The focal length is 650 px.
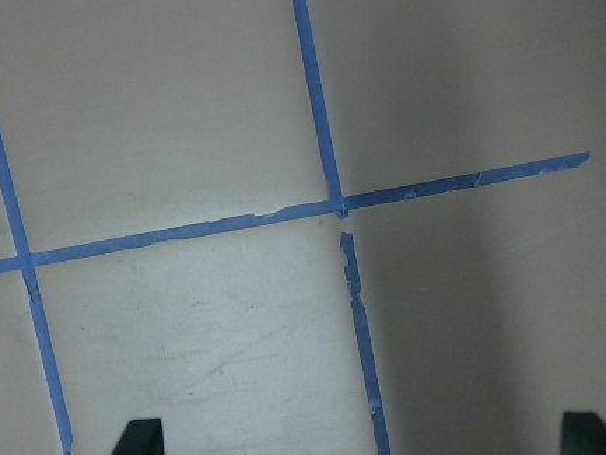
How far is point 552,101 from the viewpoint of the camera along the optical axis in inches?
18.28

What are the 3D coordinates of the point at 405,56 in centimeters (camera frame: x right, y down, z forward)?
(7.4, -12.3, 46.0)

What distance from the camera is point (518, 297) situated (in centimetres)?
49.0

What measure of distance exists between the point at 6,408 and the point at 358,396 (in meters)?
0.272

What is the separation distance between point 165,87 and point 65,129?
0.080m

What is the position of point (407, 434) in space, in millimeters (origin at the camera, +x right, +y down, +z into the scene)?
(81, 160, 510)

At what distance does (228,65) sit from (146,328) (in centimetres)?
20.7

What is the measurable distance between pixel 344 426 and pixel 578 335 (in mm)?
191

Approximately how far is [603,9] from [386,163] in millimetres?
189

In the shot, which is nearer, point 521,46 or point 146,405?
point 521,46

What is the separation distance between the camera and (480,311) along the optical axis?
49.2cm

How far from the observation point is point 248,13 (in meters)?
0.456

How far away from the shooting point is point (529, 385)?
19.76 inches

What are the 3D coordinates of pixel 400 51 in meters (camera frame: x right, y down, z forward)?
(0.071, -0.127, 0.459)

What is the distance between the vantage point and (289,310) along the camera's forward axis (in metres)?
0.493

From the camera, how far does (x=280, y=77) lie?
463 millimetres

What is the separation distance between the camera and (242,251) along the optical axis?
486mm

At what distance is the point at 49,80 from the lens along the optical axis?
46.5cm

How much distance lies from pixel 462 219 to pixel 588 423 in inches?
13.77
